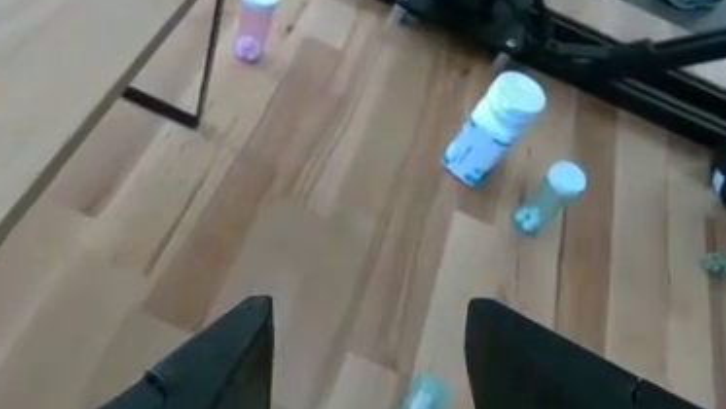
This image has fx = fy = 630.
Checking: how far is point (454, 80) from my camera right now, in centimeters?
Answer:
Maybe 57 centimeters.
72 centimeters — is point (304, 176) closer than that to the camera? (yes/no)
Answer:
Yes.
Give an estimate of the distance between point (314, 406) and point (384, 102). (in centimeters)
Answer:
That's roughly 26 centimeters.
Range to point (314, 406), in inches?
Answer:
I'd say 15 inches.
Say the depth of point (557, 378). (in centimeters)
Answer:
I'd estimate 8 centimeters.
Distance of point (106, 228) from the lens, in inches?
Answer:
Roughly 15 inches from the viewpoint.
